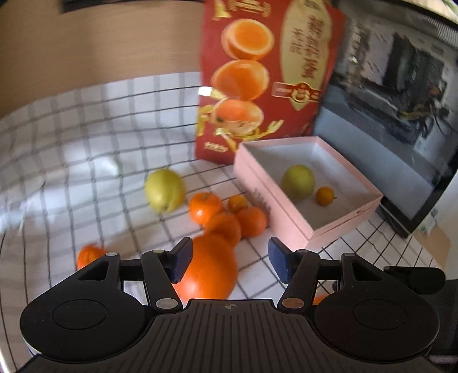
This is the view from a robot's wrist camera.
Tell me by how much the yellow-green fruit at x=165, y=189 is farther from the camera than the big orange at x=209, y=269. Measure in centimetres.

8.9 cm

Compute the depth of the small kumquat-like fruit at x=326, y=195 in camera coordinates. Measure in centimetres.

34.4 cm

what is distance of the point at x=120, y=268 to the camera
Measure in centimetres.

8.1 cm

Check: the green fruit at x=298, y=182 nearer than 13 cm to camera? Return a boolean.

false

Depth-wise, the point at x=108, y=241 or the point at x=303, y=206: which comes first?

the point at x=108, y=241

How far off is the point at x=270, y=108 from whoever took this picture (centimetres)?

34.5 cm

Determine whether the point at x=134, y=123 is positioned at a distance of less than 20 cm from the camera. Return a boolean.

false

